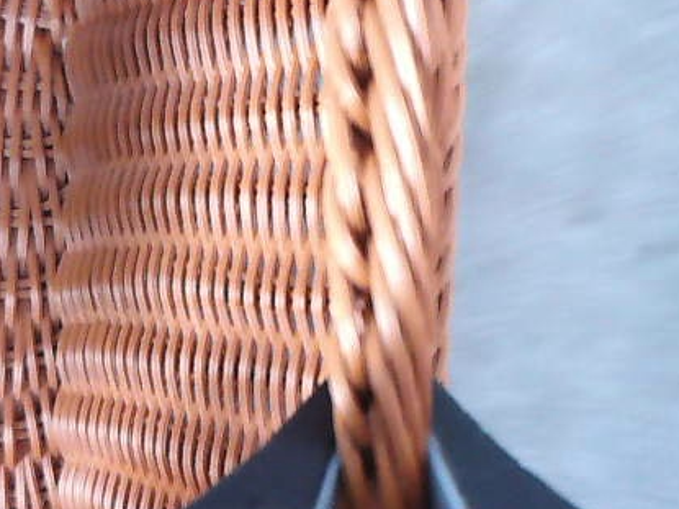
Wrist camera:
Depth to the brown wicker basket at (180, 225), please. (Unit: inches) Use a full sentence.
Looking through the camera, the brown wicker basket at (180, 225) is about 8.4 in away.
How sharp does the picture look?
It is somewhat soft, with blur noticeable on the braided edge near the bottom and on the pale surface to the right.
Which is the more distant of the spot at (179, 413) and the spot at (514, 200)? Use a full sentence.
Between the spot at (179, 413) and the spot at (514, 200), the greater distance from the camera belongs to the spot at (514, 200).
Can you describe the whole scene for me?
A close-up view shows the woven inside of an orange-brown wicker item that looks like a basket, with a thick braided rim running from top to bottom. To the right is a plain, pale grey-blue surface. Dark gripper parts poke in at the bottom, on both sides of the rim.
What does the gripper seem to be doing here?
The gripper seems to be positioned at the braided rim of a wicker basket, perhaps to grasp it.
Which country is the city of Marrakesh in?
Morocco
